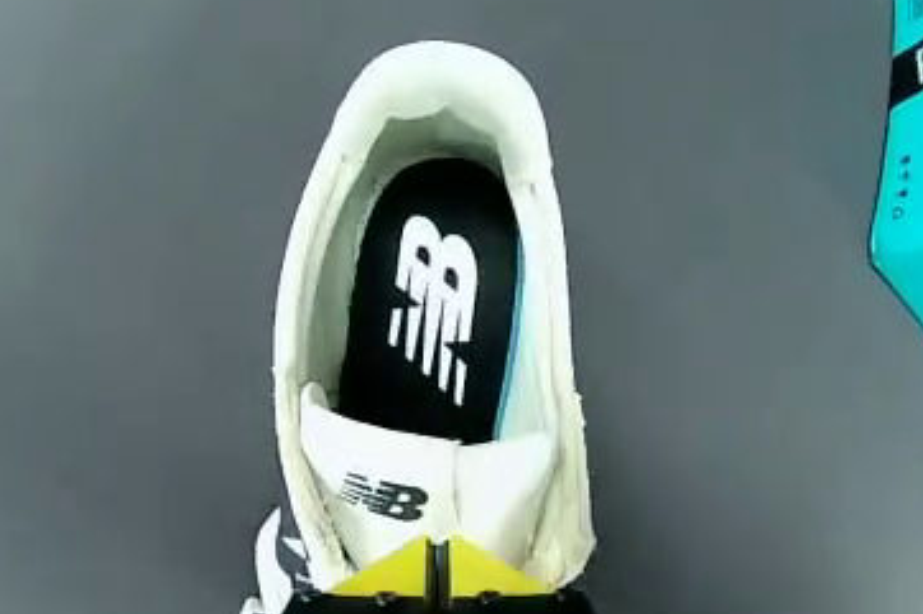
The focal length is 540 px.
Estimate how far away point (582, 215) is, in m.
0.226
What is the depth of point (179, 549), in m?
0.206
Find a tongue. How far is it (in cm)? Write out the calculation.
Location: (393, 485)
Edge pixels: (314, 471), (536, 518)
Span in the image = √((536 − 314)² + (518 − 471)²) = 227 px
Real span ≈ 5.1 cm
Distance = focal length × real span ÷ span in the image = 540 × 5.1 ÷ 227 = 12.1 cm
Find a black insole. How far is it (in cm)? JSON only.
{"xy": [439, 238], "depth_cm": 15.2}
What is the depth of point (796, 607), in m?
0.240
